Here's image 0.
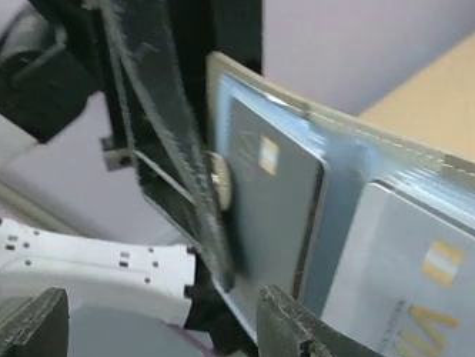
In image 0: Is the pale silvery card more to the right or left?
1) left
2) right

2

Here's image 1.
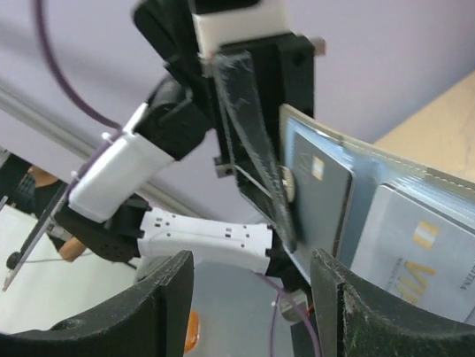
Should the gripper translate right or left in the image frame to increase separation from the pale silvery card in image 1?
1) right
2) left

2

